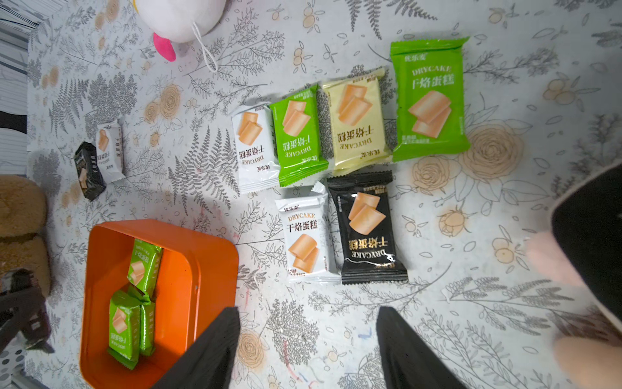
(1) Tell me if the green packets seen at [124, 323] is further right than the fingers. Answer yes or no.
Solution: No.
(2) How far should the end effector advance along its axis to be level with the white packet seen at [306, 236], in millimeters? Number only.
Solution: 101
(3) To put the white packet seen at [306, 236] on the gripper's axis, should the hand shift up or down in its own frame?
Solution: down
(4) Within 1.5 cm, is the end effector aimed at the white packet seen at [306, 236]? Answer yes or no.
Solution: No.
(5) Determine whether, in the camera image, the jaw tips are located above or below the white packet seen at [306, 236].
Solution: Below.
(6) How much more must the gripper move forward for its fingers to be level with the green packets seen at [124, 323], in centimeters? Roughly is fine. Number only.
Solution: 12
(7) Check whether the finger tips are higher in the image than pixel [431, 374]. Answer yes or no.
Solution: Yes.
